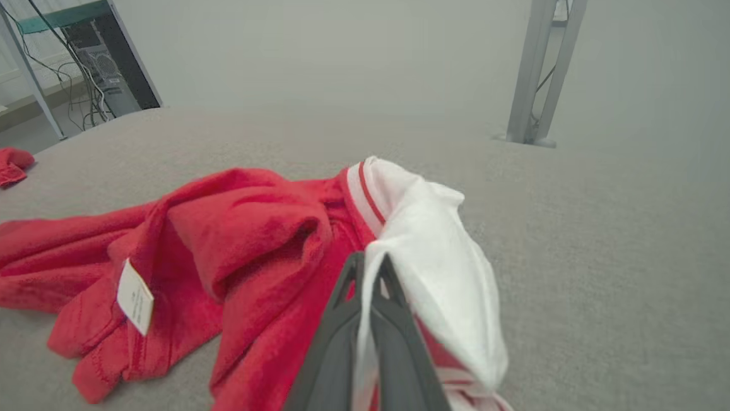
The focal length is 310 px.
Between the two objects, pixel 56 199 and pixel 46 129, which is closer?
pixel 56 199

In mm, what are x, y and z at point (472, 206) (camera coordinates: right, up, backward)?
(81, -1, -234)

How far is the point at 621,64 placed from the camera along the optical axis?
0.47 meters

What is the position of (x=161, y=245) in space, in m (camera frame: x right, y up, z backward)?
(-0.108, -0.021, -0.161)

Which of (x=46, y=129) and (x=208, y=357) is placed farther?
(x=46, y=129)

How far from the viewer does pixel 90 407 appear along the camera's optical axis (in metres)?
0.15

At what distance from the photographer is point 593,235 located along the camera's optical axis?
202 millimetres

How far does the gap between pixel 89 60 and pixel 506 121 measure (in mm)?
1517

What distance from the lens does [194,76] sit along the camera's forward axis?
2.755ft

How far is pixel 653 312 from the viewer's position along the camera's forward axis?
0.507 feet

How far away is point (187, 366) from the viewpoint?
15.5 cm

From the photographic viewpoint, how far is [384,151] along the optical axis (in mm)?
320

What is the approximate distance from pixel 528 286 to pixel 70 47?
5.451ft

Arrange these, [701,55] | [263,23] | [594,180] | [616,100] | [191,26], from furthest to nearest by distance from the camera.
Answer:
1. [191,26]
2. [263,23]
3. [616,100]
4. [701,55]
5. [594,180]

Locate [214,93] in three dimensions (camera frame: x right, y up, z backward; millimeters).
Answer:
(-401, 298, -844)

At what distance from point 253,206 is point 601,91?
1.925 feet

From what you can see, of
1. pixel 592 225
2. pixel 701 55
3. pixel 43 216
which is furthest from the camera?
pixel 701 55

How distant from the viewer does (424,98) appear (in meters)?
0.62

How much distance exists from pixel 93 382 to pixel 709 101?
29.08 inches

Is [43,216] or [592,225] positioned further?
[43,216]

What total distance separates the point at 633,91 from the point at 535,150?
0.32m

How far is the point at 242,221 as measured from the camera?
123mm

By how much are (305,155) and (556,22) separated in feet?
1.45
